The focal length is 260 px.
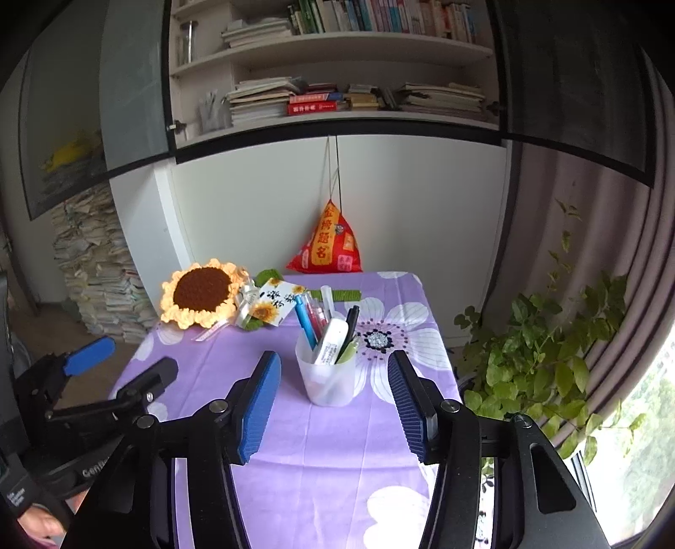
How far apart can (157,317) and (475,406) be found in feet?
4.099

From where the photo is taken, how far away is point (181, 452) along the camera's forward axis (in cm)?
6.0

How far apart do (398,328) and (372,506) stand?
0.295 metres

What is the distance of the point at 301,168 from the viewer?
653 mm

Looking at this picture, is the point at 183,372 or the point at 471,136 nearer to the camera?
the point at 183,372

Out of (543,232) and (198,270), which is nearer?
(198,270)

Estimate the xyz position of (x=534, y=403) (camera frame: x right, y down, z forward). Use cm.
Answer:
(47.7, 27.4, 44.1)

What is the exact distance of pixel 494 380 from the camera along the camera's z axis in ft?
1.415

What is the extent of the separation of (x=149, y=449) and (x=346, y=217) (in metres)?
0.732

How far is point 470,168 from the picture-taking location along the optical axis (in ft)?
2.054

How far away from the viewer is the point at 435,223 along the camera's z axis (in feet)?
2.399

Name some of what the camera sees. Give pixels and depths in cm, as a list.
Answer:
- leafy plant [544, 350]: 41.3 cm
- blue pen [305, 321]: 30.9 cm
- white translucent cup [329, 384]: 29.0 cm
- white correction-tape case [331, 341]: 28.7 cm
- purple flowered tablecloth [321, 456]: 26.2 cm

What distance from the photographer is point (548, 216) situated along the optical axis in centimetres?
53.1

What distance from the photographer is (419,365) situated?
1.222ft

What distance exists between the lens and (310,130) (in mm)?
605

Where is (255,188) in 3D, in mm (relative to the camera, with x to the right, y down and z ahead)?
(-230, -288, 682)

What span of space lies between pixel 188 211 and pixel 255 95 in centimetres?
42.0

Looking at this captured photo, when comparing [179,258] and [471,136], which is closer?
[471,136]
